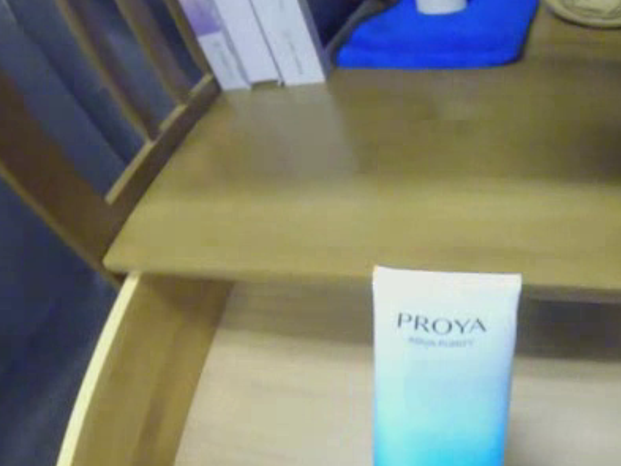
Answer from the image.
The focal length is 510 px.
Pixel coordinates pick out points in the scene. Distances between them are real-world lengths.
Pixel [558, 394] and pixel [430, 117] are 217 mm apart.
The blue-and-white tube at [441, 443] sits 108 mm from the camera.
The distance from the camera to pixel [190, 214] is 318 mm.
Seen from the camera, the wooden countertop at [587, 176] lies at a depth of 233 mm.
The blue cloth at [443, 32] appears at a camera distance of 364 mm.
